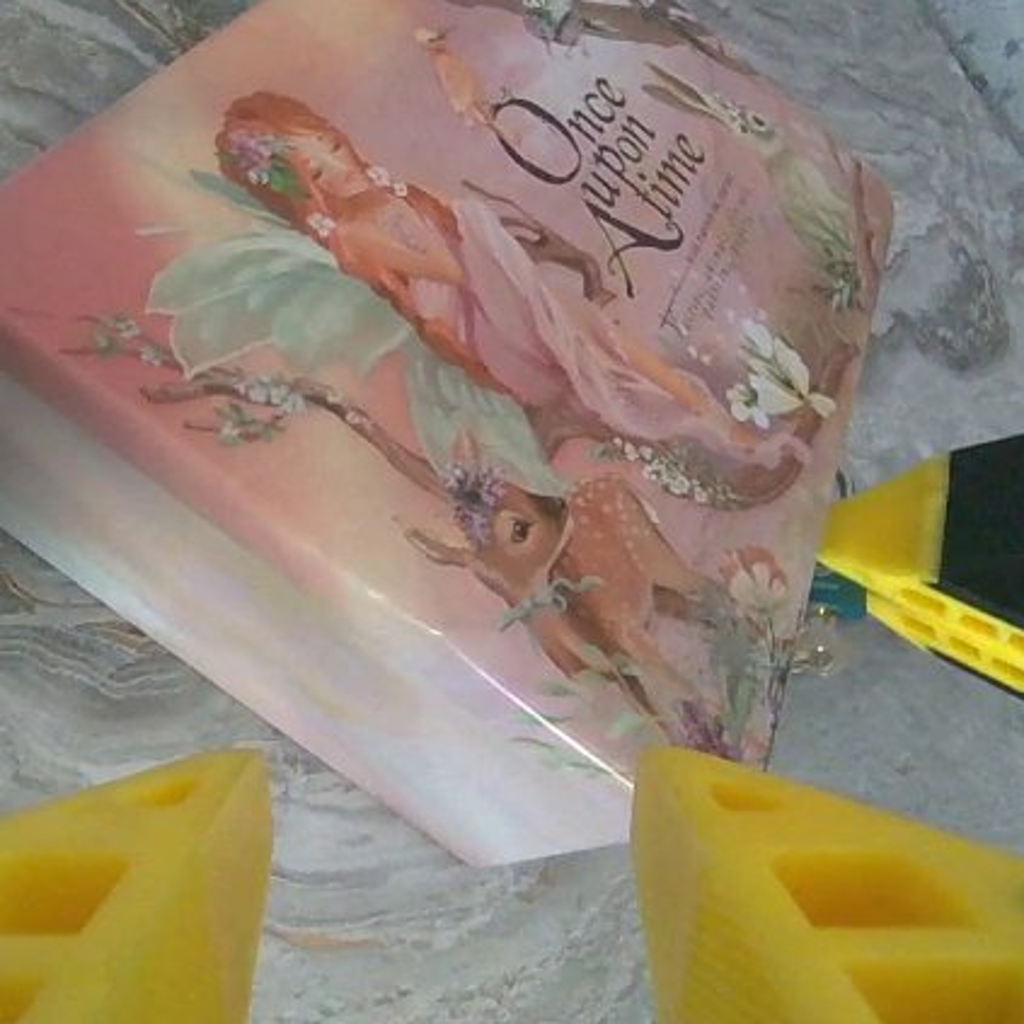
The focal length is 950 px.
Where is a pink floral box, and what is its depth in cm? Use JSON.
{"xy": [412, 352], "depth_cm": 19.1}
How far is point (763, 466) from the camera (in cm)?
22.3
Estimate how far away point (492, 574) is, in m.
0.18
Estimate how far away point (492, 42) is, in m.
0.25
